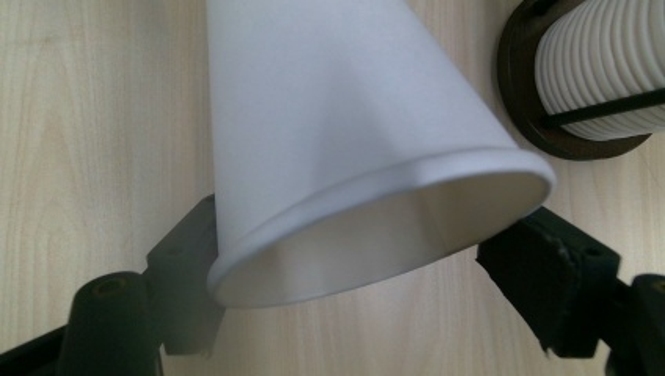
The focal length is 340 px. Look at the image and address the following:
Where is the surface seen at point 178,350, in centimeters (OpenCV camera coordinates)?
(-3.1, 3.3, 6.9)

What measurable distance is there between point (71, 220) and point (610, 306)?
21.0 centimetres

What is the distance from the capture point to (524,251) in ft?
0.257

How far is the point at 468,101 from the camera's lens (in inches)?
2.40

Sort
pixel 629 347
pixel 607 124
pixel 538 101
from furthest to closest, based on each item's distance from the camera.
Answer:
pixel 538 101
pixel 607 124
pixel 629 347

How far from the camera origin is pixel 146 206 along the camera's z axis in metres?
0.172

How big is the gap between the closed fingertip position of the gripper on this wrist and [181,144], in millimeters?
110

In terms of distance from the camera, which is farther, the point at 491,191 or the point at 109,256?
the point at 109,256

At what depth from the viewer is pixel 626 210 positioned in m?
0.207

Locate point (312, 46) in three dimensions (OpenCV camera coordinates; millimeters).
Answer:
(-3, -25, 61)

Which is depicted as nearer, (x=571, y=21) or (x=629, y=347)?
(x=629, y=347)

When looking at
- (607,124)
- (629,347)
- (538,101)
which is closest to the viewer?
(629,347)

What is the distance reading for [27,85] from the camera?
16.6 cm

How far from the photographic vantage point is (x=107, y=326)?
2.09 inches

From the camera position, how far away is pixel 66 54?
0.169m

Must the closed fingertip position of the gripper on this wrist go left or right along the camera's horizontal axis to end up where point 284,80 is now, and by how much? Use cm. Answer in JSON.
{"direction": "left", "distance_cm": 1.7}

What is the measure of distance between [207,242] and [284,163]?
2.9cm

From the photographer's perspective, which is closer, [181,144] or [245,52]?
[245,52]

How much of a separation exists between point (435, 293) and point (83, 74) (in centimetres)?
21.7

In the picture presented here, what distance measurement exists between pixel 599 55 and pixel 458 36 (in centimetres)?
7.1

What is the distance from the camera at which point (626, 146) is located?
0.638ft

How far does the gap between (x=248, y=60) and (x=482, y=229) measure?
6.7 centimetres

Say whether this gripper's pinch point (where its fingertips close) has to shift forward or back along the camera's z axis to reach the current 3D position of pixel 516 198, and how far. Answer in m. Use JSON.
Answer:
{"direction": "back", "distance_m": 0.042}

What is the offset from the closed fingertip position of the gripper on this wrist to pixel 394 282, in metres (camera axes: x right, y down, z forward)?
(0.026, 0.046, 0.075)

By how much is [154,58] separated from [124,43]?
16mm

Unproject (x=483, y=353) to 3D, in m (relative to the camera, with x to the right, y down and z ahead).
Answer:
(0.087, 0.095, 0.194)

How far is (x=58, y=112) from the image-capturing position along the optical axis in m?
0.168
